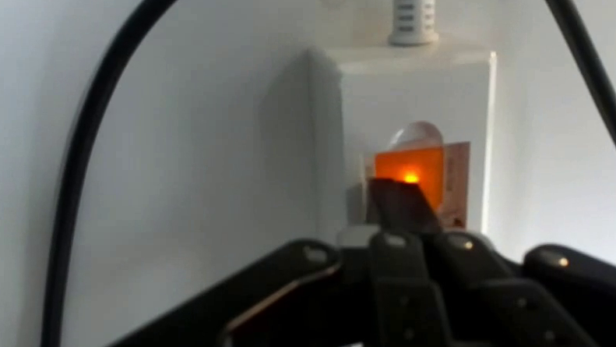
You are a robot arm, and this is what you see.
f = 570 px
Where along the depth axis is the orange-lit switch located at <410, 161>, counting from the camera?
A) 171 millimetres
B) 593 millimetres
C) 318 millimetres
A
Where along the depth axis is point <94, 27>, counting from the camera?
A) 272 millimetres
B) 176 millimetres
B
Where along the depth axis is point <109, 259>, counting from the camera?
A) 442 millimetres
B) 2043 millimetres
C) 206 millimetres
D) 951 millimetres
C
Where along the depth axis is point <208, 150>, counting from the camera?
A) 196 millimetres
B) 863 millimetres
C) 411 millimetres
A
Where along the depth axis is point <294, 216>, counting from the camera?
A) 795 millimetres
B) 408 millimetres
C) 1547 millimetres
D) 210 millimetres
D
